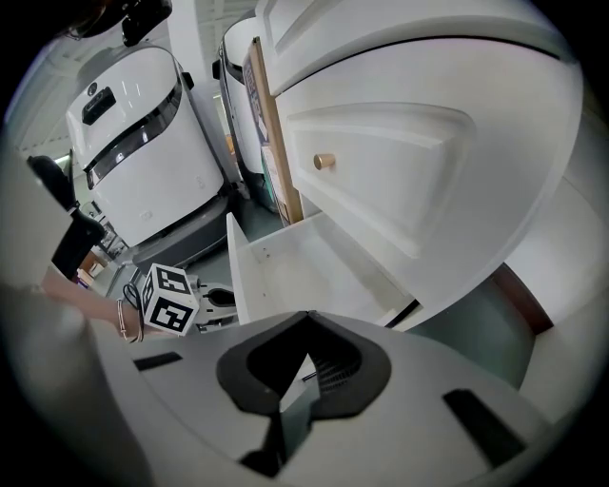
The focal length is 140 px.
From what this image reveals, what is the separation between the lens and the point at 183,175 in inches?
17.51

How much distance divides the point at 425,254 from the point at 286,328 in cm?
13.0

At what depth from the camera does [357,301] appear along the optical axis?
1.068ft

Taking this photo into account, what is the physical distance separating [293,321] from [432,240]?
0.416 ft

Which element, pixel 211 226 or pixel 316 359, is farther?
pixel 211 226

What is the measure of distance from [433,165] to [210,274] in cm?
74.5

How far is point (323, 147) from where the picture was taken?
7.12 inches

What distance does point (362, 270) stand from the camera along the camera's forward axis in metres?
0.373

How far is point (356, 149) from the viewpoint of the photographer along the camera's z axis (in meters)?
0.132

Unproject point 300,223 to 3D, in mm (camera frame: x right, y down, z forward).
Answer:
(-27, -59, 437)

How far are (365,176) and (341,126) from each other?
0.063 meters

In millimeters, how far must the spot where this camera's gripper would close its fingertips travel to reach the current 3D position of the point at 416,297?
132

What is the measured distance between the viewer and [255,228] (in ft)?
2.539

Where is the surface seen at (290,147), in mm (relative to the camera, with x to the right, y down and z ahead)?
(-39, -202, 275)

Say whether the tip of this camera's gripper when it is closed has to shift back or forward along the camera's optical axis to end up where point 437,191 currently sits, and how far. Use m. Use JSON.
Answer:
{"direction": "back", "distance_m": 0.026}

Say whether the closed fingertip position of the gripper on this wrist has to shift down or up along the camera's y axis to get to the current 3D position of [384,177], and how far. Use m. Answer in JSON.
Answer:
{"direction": "up", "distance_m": 0.114}

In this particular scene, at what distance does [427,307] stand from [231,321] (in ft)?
0.991

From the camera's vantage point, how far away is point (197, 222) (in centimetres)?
52.6

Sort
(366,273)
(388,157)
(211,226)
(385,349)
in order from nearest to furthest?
(385,349)
(388,157)
(366,273)
(211,226)

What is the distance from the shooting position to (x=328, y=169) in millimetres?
194

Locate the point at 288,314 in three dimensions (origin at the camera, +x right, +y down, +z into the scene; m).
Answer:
(-0.015, 0.053, 0.099)

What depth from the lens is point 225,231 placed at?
623mm

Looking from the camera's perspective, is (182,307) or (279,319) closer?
(279,319)

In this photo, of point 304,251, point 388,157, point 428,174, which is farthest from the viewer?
point 304,251

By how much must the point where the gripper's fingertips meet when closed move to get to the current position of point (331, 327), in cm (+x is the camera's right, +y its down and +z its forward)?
(2.1, -0.1, -2.8)

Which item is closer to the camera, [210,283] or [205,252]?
[210,283]
